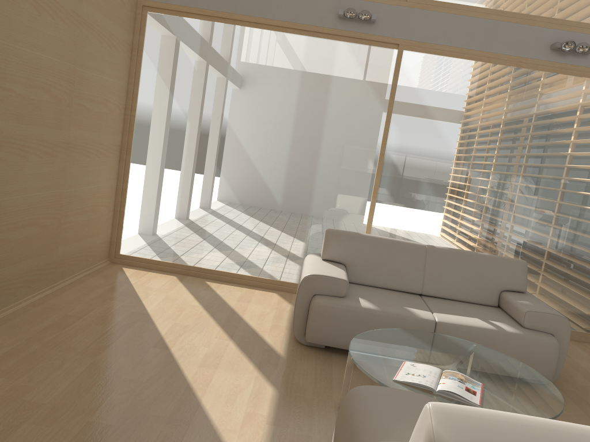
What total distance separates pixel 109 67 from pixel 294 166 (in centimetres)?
198

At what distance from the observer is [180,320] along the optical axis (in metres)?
4.07

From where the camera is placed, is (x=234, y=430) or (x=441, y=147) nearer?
(x=234, y=430)

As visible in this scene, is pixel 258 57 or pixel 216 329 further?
pixel 258 57

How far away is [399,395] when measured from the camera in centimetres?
202

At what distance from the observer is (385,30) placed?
16.4ft

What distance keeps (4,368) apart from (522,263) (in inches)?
155

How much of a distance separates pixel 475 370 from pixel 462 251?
1629 mm

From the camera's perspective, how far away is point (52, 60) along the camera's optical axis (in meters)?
3.73

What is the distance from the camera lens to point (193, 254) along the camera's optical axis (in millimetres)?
5399

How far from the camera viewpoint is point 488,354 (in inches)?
130

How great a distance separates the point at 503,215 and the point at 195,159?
3193 mm

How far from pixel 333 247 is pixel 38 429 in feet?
8.66

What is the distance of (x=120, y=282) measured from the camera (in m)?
4.78

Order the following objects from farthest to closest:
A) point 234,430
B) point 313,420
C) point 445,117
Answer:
point 445,117 > point 313,420 > point 234,430

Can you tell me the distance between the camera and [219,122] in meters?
5.21

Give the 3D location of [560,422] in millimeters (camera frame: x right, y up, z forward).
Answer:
(723, -548, 1390)

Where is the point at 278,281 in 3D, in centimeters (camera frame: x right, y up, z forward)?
(-17, -64, 539)

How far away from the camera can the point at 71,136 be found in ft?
13.8

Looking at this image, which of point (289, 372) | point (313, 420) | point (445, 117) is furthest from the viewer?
point (445, 117)

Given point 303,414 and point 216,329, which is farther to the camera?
point 216,329

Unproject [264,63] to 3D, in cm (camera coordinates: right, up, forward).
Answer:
(-30, 158, 511)

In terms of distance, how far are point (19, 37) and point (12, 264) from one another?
61.3 inches
